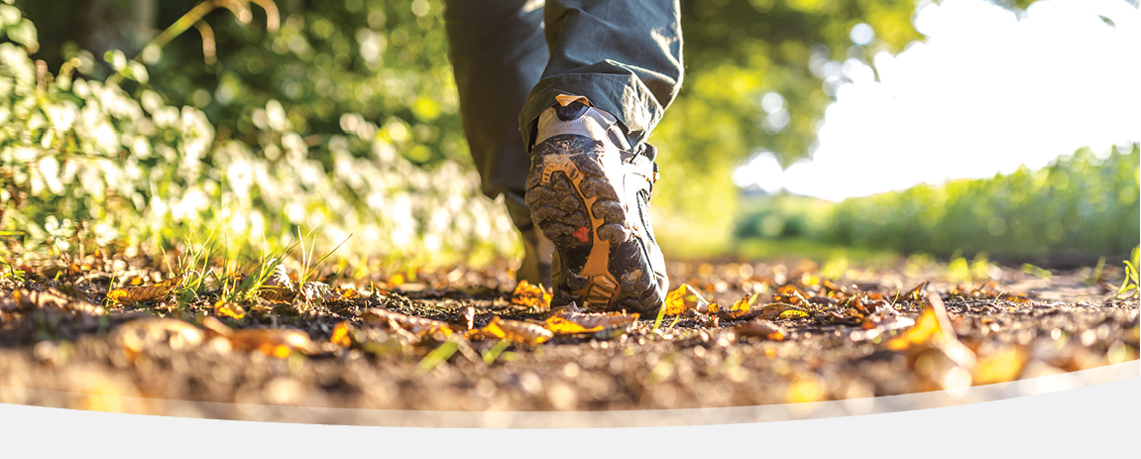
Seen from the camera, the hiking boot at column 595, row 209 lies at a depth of 26.9 inches.
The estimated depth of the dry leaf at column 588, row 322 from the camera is 24.7 inches.
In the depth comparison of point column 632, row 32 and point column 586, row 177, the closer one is point column 586, row 177.
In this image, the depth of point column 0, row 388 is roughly 16.9 inches.
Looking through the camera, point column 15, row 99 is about 36.4 inches away.
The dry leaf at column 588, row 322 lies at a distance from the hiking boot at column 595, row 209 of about 4.4 inches.
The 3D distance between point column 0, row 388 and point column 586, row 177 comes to 17.5 inches.
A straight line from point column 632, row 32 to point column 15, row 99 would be 30.8 inches long.
